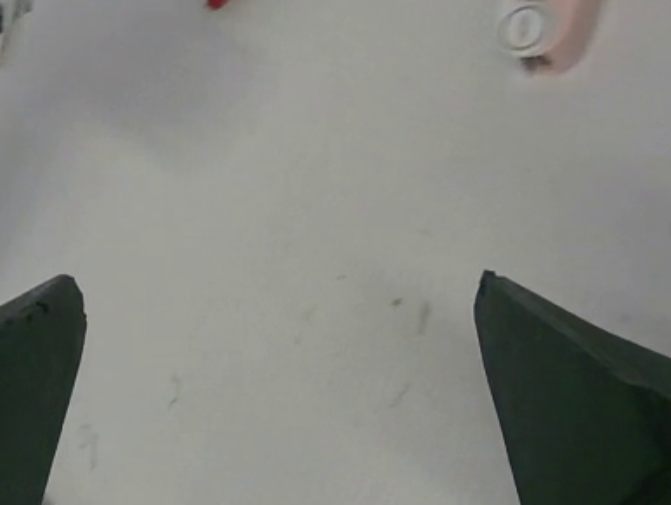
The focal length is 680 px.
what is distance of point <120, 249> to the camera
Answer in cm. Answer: 46.0 cm
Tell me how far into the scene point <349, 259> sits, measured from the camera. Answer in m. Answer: 0.350 m
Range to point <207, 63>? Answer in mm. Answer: 449 mm
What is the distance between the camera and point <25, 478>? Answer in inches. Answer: 4.5 in
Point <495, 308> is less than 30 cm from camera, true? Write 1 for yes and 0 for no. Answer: 1
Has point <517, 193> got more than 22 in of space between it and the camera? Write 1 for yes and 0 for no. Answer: 0
